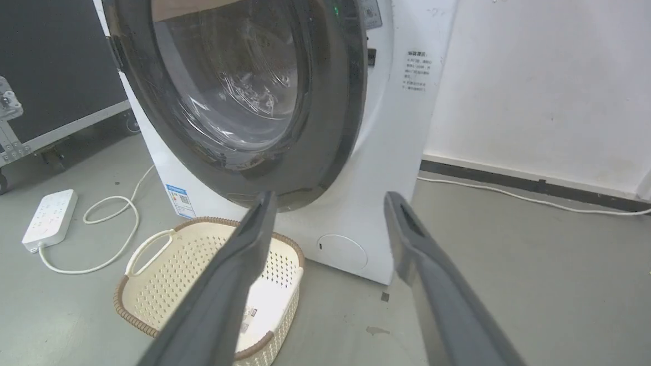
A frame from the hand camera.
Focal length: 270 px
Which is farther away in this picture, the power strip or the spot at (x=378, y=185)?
the power strip
